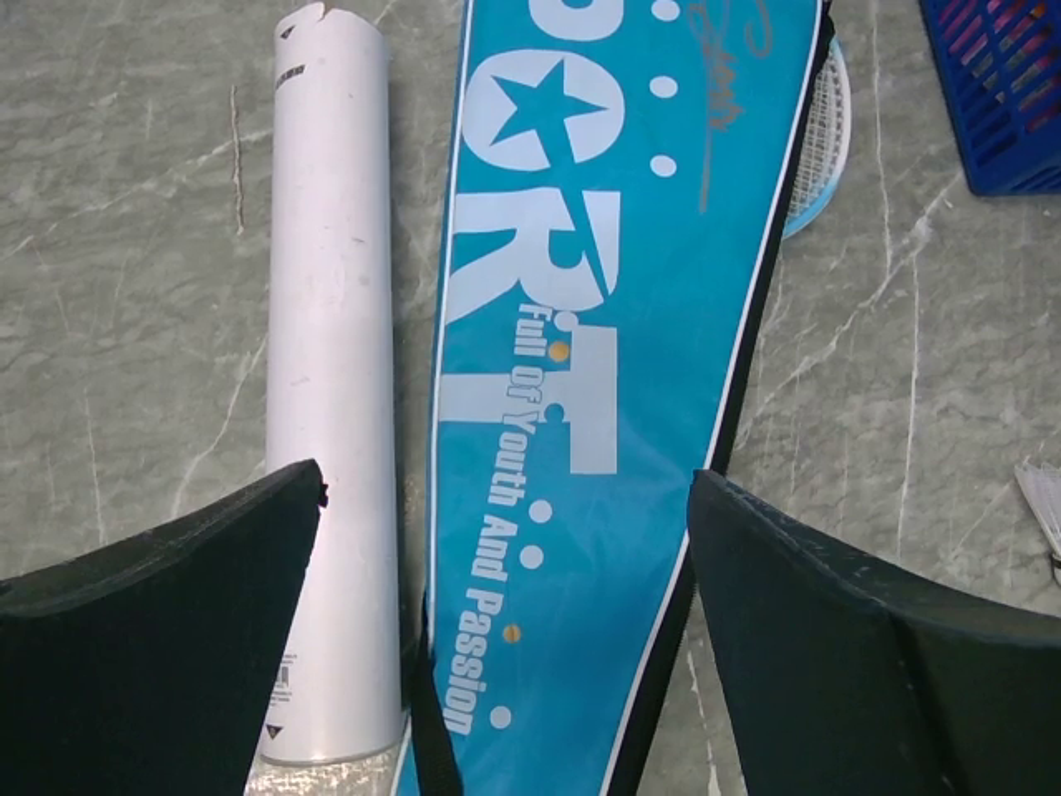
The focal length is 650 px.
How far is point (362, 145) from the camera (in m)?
0.355
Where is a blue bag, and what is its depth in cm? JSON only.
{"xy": [627, 133], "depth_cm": 39.8}
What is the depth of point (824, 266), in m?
0.436
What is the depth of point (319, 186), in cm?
34.1
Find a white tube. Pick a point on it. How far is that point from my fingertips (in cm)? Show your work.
Where the fingertips would meet: at (502, 479), depth ≈ 14.9 cm
White tube: at (337, 697), depth ≈ 29.1 cm
Forward = object depth - fingertip depth = 29.1 - 14.9 = 14.2 cm
Right of the fingertips ≈ -8.0 cm
Down from the fingertips ≈ 11.6 cm
Total distance = √(forward² + right² + down²) = √(14.2² + (-8.0)² + 11.6²) = 20.0 cm
